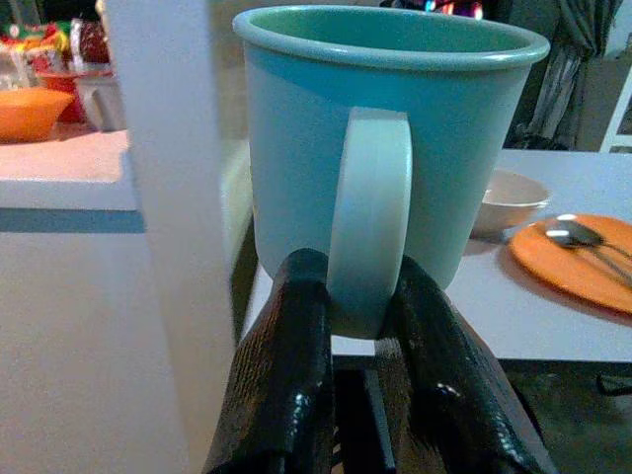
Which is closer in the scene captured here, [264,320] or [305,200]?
[264,320]

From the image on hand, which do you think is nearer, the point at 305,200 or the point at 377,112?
the point at 377,112

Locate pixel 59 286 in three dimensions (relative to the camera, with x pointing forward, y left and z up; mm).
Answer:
(507, 327, -70)

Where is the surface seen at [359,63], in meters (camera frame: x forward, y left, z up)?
(0.079, -0.009, 0.034)

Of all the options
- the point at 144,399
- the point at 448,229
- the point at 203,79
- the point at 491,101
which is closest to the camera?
the point at 491,101

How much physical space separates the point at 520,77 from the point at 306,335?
0.082 metres

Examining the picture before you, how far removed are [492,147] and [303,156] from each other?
0.165 ft

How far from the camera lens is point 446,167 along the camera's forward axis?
0.320 ft

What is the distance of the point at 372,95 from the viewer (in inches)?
3.30

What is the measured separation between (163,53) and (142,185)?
13.9cm

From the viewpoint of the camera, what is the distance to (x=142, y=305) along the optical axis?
0.514 m

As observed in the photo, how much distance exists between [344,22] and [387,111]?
0.081 m

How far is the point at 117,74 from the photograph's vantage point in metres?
0.376

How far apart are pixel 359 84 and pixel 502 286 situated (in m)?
0.392

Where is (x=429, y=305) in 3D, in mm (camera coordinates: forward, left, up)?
(69, -20, -13)

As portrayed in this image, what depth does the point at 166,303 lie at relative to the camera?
507 millimetres

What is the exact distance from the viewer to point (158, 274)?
486mm

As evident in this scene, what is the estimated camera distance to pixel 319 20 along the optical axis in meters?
0.142

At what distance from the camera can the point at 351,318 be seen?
7.8 cm

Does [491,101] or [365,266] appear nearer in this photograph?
[365,266]

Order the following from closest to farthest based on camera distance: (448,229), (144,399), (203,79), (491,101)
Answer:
(491,101) → (448,229) → (203,79) → (144,399)

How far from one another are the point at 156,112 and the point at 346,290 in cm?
37.8

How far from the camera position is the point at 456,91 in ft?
0.279
